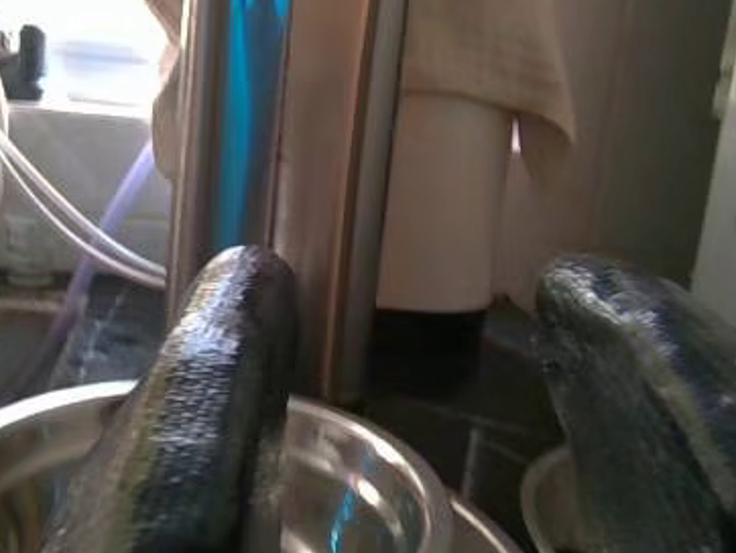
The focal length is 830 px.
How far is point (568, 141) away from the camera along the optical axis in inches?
20.70

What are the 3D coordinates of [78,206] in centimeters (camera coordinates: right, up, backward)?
(-21.7, 5.3, -59.5)

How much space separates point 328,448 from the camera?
0.27 metres

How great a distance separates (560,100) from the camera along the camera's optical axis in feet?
1.68

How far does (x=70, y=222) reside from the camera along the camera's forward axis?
54.6 centimetres

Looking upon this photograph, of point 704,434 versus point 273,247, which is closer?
point 704,434

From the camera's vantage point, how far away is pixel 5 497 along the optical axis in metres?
0.24

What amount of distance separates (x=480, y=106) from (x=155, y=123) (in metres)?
0.20

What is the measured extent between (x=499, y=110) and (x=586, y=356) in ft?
1.51

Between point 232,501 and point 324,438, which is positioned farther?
point 324,438

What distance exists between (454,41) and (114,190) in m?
0.27

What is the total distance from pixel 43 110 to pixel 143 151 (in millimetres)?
88

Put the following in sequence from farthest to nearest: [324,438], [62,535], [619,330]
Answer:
[324,438] > [619,330] > [62,535]

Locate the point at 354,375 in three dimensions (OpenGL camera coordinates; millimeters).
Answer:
(-7, -50, -423)

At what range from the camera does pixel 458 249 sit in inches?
20.75

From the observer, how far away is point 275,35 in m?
0.37

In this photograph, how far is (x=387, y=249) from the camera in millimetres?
508

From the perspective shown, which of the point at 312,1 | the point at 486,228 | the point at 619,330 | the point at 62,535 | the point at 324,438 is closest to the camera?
the point at 62,535

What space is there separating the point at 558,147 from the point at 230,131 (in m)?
0.25

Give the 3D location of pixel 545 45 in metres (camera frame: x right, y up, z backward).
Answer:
(0.110, 0.144, -0.502)

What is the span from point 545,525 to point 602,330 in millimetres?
218

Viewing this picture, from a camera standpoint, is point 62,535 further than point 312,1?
No

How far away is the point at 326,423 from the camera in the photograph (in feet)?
0.90
